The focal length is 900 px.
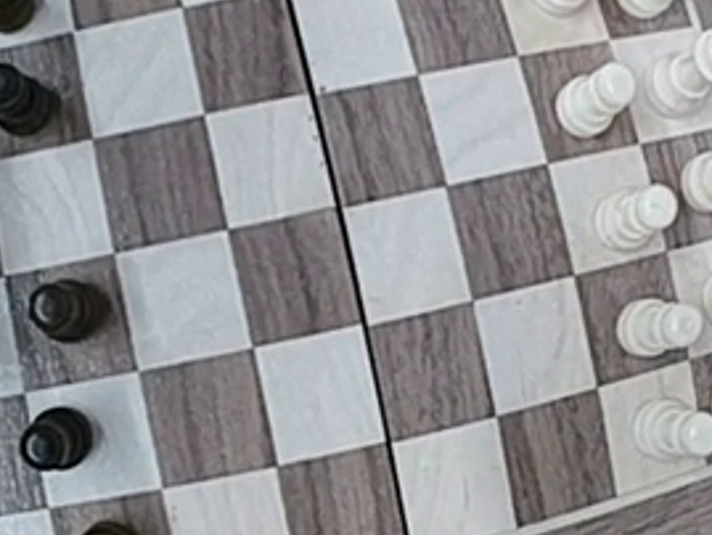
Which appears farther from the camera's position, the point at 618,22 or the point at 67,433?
the point at 618,22

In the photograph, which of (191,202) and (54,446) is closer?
(54,446)

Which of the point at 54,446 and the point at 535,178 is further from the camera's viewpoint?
the point at 535,178

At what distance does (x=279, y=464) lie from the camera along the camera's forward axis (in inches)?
8.77

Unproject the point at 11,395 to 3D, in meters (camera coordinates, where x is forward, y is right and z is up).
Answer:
(0.215, -0.086, -0.033)

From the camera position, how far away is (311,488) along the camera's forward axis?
0.733ft

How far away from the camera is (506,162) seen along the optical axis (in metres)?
0.24

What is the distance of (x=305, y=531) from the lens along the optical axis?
222mm

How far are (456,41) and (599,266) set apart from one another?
7.2cm

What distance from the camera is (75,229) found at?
0.725 feet

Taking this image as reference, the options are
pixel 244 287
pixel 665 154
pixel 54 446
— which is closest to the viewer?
pixel 54 446

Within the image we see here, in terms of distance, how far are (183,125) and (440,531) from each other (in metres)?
0.12

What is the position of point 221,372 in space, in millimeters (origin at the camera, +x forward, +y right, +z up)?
(223, -34, -26)

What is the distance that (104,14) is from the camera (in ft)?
0.74

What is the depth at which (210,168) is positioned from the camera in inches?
8.93

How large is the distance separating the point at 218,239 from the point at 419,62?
72 millimetres

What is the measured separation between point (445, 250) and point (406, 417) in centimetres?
4.4

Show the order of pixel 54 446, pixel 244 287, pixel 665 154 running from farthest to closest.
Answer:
pixel 665 154 → pixel 244 287 → pixel 54 446

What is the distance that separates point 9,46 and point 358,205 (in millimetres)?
102

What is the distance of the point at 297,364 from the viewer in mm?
226

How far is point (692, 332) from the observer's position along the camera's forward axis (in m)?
0.21

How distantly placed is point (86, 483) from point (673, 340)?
151 millimetres

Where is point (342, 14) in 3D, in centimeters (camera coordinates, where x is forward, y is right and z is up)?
(23.5, -0.3, 6.7)
